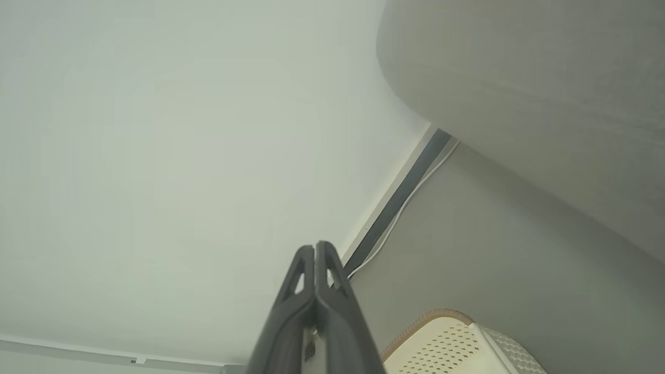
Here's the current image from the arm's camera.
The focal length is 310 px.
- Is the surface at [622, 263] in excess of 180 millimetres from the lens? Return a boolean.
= True
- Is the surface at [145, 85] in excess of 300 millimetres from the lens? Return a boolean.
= True
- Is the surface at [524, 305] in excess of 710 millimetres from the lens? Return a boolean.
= False
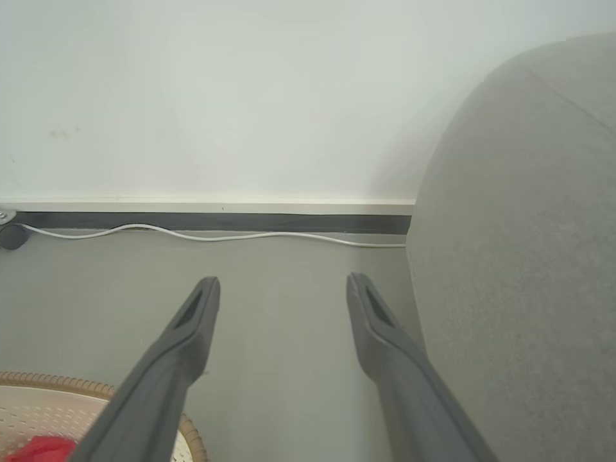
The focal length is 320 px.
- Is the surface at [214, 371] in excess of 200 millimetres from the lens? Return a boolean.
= True
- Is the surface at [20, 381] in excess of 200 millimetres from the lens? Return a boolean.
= True
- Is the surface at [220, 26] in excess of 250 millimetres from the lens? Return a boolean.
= True
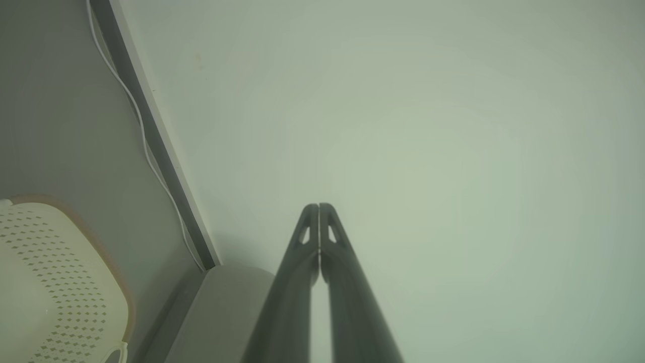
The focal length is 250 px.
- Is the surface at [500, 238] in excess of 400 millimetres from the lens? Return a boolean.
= True
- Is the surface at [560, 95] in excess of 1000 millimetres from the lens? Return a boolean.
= False
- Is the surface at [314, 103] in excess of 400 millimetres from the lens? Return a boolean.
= True
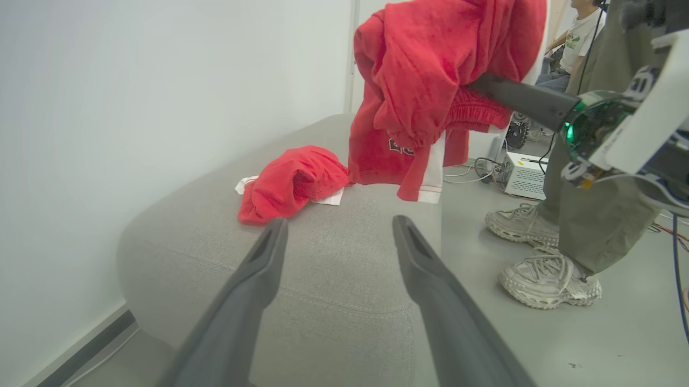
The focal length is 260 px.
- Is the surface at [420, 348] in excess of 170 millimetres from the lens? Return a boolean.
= True
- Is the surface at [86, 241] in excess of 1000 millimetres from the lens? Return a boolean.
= False
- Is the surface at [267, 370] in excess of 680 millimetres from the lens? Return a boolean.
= False
